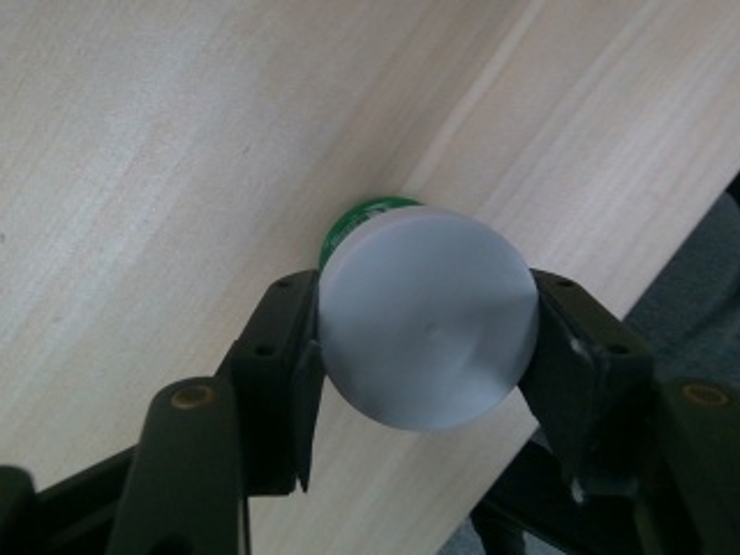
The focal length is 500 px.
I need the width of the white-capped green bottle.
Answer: 3.9 cm
